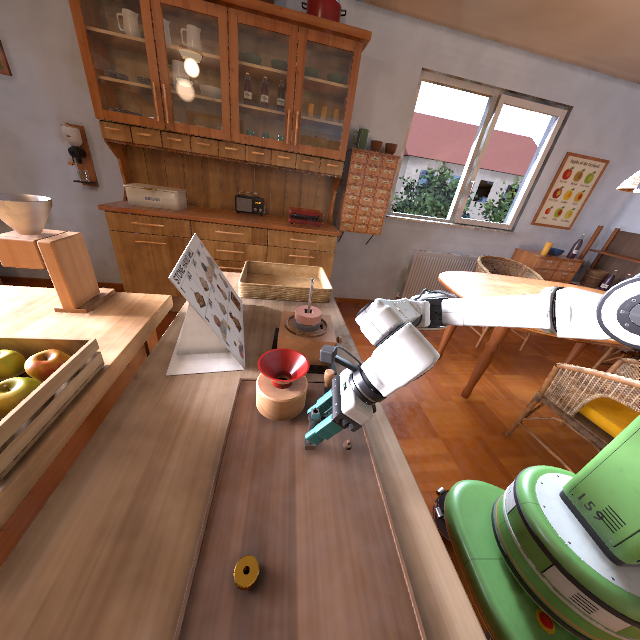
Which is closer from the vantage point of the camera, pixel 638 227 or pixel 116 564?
pixel 116 564

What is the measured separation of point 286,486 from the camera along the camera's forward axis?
451 mm

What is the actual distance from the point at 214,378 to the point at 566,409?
5.748ft

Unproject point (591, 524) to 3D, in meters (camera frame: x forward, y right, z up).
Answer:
(0.729, 0.772, -0.581)

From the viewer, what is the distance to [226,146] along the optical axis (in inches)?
77.87

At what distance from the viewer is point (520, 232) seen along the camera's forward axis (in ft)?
9.909

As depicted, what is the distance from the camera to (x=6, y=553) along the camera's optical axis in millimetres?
412

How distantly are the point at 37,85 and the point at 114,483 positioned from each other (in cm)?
301.5

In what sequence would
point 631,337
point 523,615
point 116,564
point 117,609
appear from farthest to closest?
point 523,615, point 631,337, point 116,564, point 117,609

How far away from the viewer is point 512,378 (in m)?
2.224

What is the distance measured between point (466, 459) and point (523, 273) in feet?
7.255

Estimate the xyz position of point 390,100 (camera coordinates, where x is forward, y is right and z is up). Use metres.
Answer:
(2.222, 0.611, 1.904)

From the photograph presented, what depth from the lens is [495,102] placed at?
7.814ft

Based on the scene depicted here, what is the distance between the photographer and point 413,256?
287.9cm

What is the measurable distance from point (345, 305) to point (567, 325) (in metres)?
2.626

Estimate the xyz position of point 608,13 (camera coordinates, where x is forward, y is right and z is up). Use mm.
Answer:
(1663, 1872, 1989)

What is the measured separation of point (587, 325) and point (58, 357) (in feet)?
3.147

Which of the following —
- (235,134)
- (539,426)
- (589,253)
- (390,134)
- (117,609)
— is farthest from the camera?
(589,253)

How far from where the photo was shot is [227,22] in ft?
5.382

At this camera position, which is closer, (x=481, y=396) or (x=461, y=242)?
(x=481, y=396)

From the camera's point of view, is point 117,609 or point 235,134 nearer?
point 117,609

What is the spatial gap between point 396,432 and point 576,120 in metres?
3.470

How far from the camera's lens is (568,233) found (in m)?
3.118
